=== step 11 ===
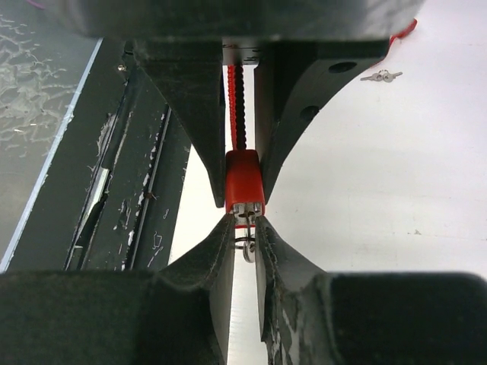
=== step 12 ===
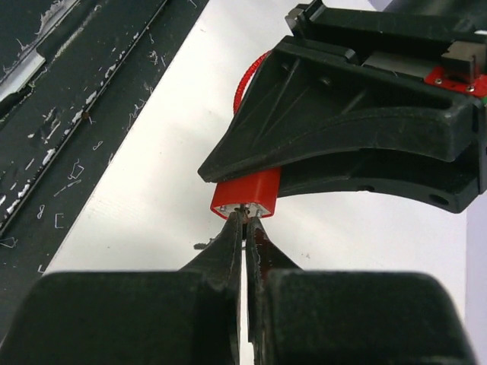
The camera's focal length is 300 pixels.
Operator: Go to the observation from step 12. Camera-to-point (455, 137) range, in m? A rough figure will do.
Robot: Roughly 0.09 m from the viewpoint.
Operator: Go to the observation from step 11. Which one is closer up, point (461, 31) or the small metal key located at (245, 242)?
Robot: I'd say the small metal key located at (245, 242).
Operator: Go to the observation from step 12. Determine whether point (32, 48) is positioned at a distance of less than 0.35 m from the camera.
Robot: yep
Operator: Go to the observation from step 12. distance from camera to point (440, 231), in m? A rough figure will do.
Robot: It's 0.60 m away.
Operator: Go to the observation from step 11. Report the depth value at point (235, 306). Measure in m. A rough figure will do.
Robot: Somewhere near 0.29 m.
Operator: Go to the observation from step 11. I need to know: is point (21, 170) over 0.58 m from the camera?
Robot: nope
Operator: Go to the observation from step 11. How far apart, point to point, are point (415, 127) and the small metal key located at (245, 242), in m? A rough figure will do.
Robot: Roughly 0.34 m.
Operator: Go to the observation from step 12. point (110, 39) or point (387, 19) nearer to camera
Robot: It looks like point (387, 19) is nearer.
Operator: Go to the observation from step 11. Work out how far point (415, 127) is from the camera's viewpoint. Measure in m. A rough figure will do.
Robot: 0.39 m, roughly.
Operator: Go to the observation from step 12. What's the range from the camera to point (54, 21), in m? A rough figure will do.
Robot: Around 0.28 m.
